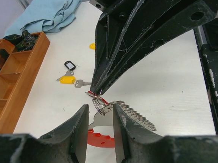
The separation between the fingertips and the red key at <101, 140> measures 9.9 centimetres.
